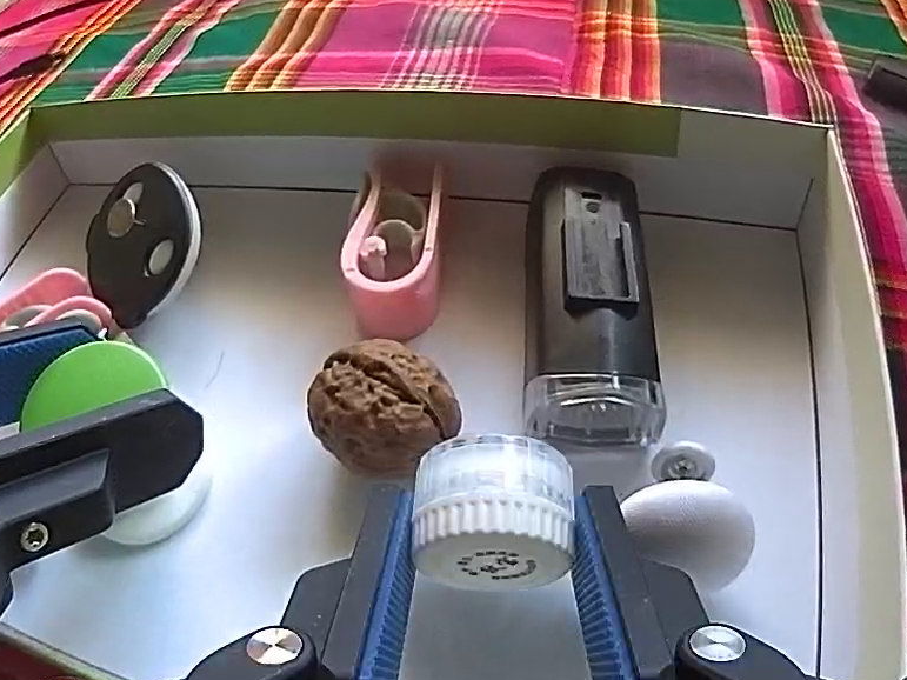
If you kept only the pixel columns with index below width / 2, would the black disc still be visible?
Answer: yes
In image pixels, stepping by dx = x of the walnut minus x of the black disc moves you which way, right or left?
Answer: right
